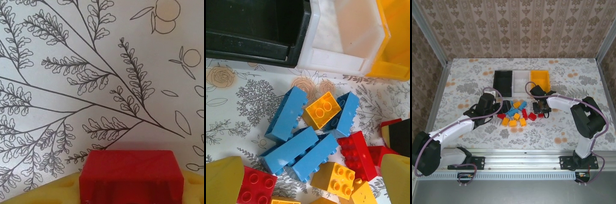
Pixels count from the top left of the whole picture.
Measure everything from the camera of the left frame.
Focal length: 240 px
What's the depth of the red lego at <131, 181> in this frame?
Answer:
7.2 cm.
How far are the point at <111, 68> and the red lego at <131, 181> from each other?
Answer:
4.2 cm.
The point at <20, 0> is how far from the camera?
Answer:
9.0 cm.
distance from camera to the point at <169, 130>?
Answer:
9.3 cm.
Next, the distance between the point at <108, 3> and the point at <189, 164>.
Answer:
7.1 cm.
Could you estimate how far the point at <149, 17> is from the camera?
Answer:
8.5 cm.
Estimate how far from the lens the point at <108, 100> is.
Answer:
9.4 cm.
